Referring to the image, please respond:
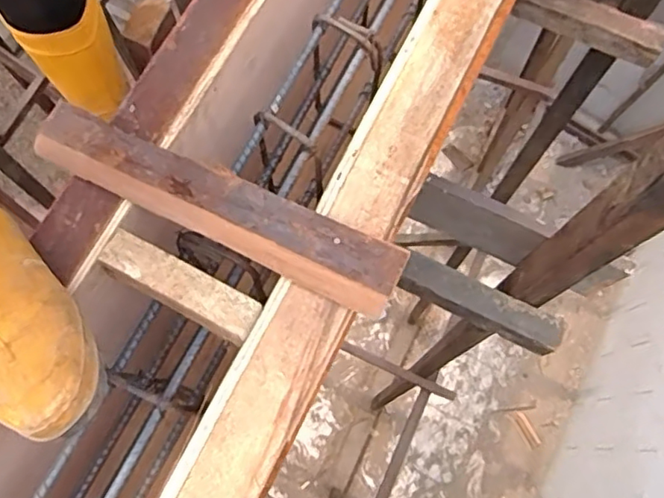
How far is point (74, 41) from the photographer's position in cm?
69.1

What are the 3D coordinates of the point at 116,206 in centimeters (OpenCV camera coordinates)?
(-19.9, -3.9, 52.7)

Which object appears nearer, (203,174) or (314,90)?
(203,174)

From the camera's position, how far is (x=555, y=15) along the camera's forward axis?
42.47 inches

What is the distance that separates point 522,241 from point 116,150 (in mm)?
605

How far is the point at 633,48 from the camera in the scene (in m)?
1.057

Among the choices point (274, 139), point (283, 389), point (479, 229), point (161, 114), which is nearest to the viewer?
point (283, 389)

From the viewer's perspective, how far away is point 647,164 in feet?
1.878

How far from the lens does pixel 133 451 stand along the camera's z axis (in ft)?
1.676

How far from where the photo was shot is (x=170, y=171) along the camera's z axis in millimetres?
519

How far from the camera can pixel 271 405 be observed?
481mm

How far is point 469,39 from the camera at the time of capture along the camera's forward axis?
58.9cm

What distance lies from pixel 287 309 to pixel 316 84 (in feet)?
1.246

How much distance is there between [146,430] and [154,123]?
28.7cm

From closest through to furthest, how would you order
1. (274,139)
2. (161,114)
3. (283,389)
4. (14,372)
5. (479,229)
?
(14,372), (283,389), (161,114), (274,139), (479,229)

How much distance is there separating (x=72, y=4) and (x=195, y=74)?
205 millimetres

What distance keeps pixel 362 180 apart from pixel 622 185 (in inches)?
10.98

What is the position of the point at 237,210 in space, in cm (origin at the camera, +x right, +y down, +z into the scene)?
(-8.4, -3.4, 51.1)

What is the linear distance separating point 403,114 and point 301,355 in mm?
249

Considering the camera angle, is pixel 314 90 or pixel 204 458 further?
pixel 314 90

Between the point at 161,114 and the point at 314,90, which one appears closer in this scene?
the point at 161,114

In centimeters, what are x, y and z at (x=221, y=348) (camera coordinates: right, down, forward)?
(-12.2, 11.0, 63.5)

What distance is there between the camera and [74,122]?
0.523 metres
